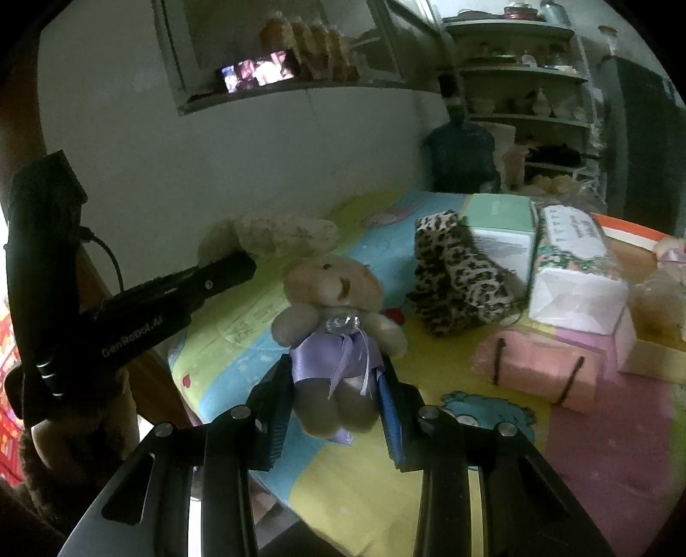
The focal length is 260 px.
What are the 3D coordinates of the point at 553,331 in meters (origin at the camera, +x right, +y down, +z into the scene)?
(0.168, 0.031, 0.153)

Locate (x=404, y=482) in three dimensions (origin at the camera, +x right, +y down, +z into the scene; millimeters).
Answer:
(37, 105, 114)

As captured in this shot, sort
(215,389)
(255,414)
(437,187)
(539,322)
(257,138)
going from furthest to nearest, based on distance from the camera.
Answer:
1. (437,187)
2. (257,138)
3. (215,389)
4. (539,322)
5. (255,414)

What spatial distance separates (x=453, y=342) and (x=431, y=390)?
45mm

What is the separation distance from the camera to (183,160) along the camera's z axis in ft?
0.87

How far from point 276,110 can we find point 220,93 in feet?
0.35

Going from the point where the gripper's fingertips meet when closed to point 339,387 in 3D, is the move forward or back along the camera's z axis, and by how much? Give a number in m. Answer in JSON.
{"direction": "back", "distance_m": 0.032}

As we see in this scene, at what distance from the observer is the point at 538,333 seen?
6.24 inches

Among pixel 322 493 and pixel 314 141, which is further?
pixel 314 141

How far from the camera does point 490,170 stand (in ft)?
2.58

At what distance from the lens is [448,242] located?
0.593ft

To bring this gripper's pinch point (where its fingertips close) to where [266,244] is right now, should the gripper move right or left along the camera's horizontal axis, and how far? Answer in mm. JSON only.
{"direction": "left", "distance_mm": 42}

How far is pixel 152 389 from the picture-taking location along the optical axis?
0.28m

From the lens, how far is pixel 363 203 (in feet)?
1.62

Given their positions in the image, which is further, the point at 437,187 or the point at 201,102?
the point at 437,187

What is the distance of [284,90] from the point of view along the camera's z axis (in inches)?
13.98

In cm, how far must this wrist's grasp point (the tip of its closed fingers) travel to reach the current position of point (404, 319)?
10.6

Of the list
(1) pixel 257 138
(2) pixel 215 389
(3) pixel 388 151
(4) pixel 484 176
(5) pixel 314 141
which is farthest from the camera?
(4) pixel 484 176

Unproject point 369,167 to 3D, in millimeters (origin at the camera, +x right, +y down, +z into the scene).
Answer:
(76, -302, 587)

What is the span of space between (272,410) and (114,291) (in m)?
0.29

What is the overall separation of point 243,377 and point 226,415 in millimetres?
156

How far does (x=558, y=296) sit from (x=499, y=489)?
0.16m

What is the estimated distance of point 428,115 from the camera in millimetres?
869

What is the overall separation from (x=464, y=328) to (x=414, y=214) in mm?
248

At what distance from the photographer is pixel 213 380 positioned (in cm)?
21.7

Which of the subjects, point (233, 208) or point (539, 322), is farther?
point (233, 208)

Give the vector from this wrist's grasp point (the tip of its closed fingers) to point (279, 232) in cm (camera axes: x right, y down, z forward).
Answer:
(-3.3, -6.9, 1.2)
